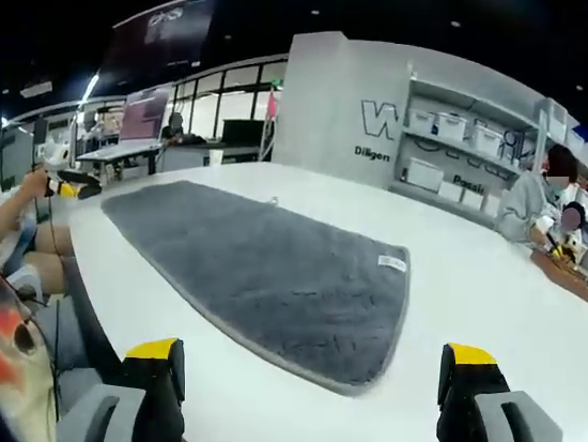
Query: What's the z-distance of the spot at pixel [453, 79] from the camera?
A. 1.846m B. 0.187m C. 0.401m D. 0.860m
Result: A. 1.846m
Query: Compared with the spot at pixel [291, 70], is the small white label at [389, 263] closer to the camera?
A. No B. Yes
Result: B. Yes
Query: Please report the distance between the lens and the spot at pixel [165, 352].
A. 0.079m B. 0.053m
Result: A. 0.079m
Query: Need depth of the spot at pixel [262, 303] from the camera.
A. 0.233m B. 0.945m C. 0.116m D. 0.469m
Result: A. 0.233m
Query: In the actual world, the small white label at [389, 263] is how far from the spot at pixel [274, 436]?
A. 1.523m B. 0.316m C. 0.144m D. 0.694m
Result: B. 0.316m
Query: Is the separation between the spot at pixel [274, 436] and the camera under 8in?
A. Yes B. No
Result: A. Yes
